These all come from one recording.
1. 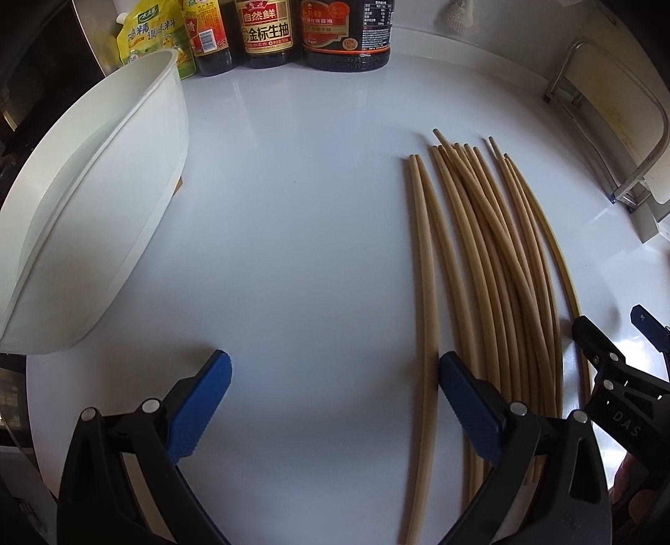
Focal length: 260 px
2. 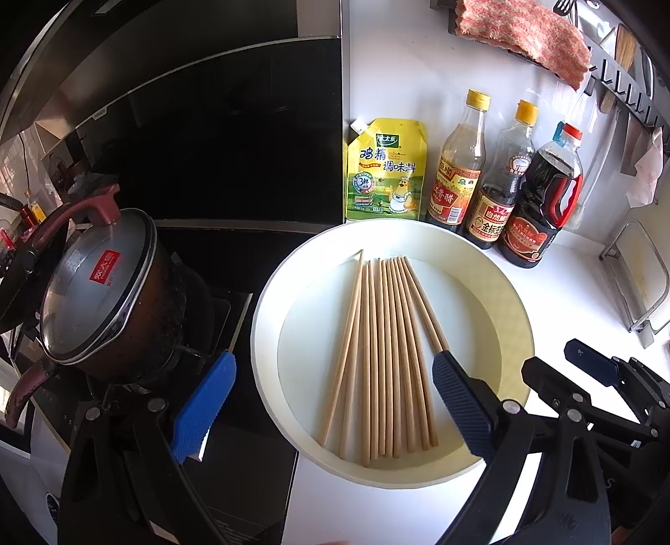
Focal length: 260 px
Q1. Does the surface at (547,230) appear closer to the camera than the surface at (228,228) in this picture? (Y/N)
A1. Y

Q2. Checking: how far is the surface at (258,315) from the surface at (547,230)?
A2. about 16.6 inches

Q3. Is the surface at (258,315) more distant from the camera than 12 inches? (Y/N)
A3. N

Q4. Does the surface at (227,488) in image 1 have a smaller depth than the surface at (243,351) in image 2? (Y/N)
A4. Y

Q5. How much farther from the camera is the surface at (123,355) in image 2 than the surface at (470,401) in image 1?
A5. 3.3 inches

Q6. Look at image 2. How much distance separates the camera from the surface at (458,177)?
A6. about 12.0 inches

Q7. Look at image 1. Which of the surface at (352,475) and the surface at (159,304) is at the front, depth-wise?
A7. the surface at (352,475)

